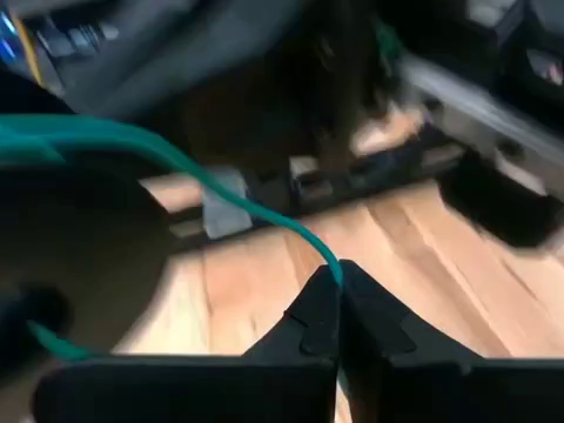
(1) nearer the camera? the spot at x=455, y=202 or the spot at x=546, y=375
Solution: spot at x=546, y=375
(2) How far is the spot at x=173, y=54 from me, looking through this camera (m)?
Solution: 0.088
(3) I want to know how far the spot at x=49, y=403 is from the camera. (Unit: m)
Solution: 0.036
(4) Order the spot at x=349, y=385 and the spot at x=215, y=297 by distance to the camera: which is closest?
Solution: spot at x=349, y=385
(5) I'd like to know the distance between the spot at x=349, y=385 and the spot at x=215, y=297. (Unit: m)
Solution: 0.301
